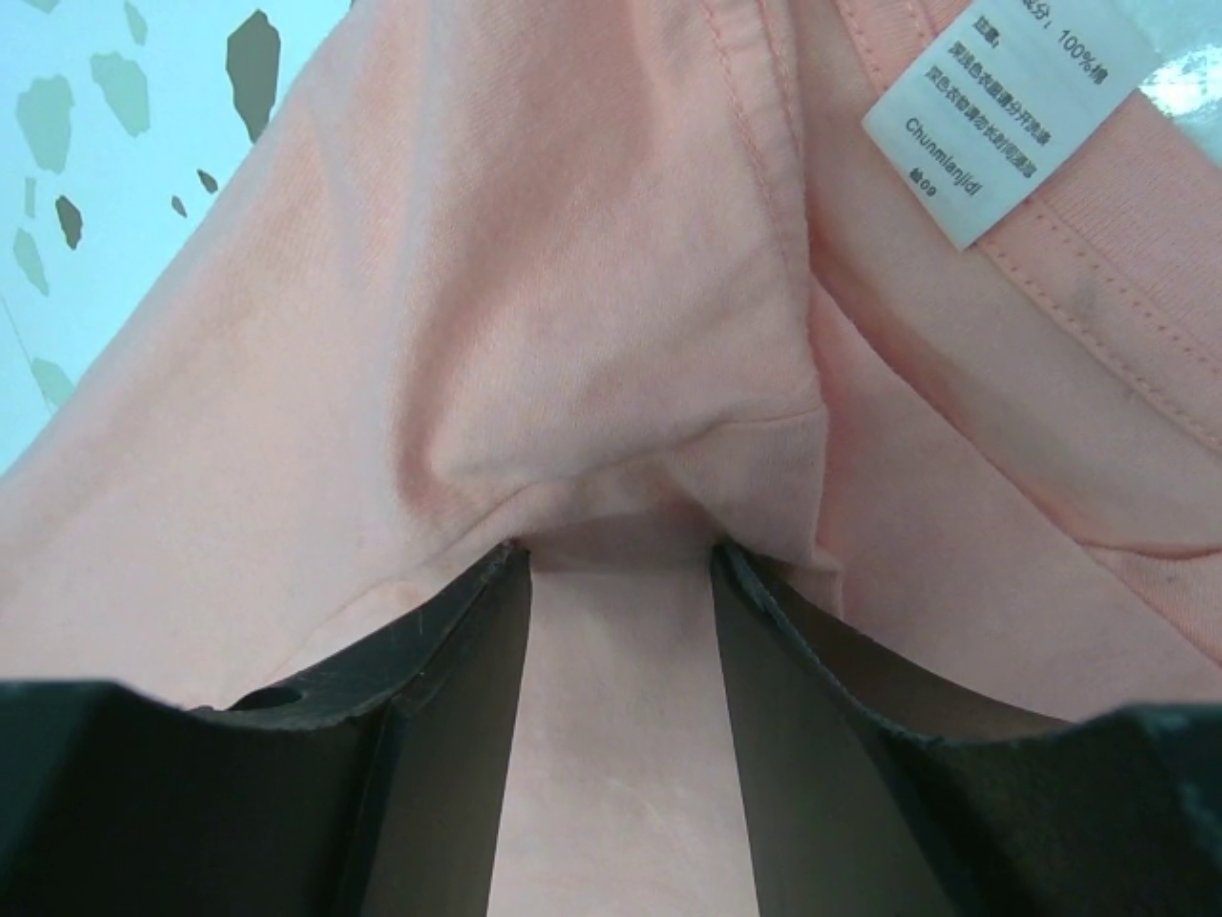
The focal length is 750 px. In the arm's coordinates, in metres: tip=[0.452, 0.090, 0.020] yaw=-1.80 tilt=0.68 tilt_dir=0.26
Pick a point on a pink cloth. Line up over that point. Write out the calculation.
Pink cloth: pixel (579, 277)
Going straight down, the gripper lands at: (625, 554)
Offset right in the picture ≈ -0.004 m
Offset up in the picture ≈ 0.054 m
Picture right, in the arm's axes = (cos(yaw), sin(yaw)) = (cos(-1.80), sin(-1.80)) = (-0.227, -0.974)
Picture up, in the arm's axes = (-sin(yaw), cos(yaw)) = (0.974, -0.227)
Move = offset right × picture right + offset up × picture up = -0.004 × (-0.227, -0.974) + 0.054 × (0.974, -0.227) = (0.054, -0.008) m
Target = tip + move = (0.452, 0.090) + (0.054, -0.008) = (0.506, 0.082) m
Distance to move = √(0.054² + (-0.008)²) = 0.055 m
Lined up already (within 0.02 m)? 0.055 ≥ 0.02, so no
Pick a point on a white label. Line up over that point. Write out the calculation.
White label: pixel (1020, 81)
Going straight down, the gripper lands at: (625, 554)
Offset right in the picture ≈ 0.062 m
Offset up in the picture ≈ 0.083 m
Picture right, in the arm's axes = (cos(yaw), sin(yaw)) = (cos(-1.80), sin(-1.80)) = (-0.227, -0.974)
Picture up, in the arm's axes = (-sin(yaw), cos(yaw)) = (0.974, -0.227)
Move = offset right × picture right + offset up × picture up = 0.062 × (-0.227, -0.974) + 0.083 × (0.974, -0.227) = (0.067, -0.079) m
Target = tip + move = (0.452, 0.090) + (0.067, -0.079) = (0.519, 0.011) m
Distance to move = √(0.067² + (-0.079)²) = 0.104 m
Lined up already (within 0.02 m)? 0.104 ≥ 0.02, so no
